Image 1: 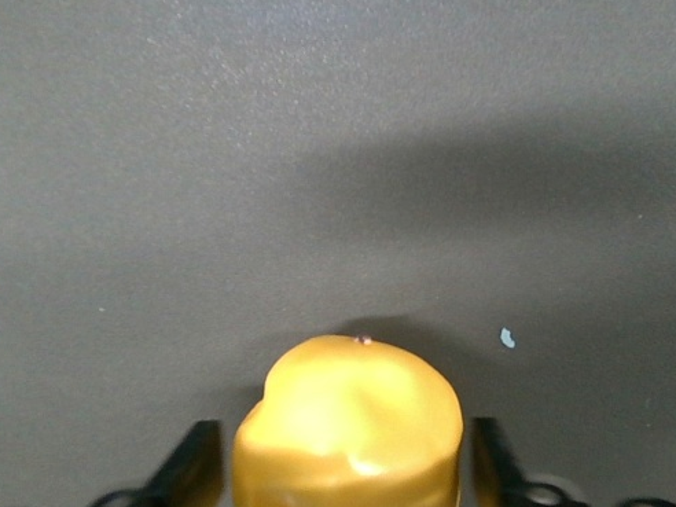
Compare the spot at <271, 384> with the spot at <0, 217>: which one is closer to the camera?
The spot at <271, 384>
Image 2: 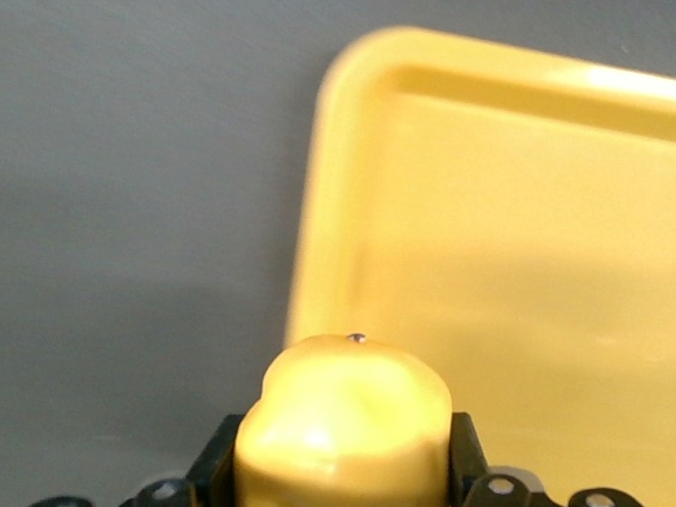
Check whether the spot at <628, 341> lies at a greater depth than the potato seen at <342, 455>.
Yes
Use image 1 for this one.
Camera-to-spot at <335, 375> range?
12.8 cm
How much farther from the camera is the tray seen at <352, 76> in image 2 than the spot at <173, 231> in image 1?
5.9 cm
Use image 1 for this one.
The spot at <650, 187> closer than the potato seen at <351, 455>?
No
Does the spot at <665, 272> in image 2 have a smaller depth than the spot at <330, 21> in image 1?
No
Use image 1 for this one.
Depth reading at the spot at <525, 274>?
15.1 cm
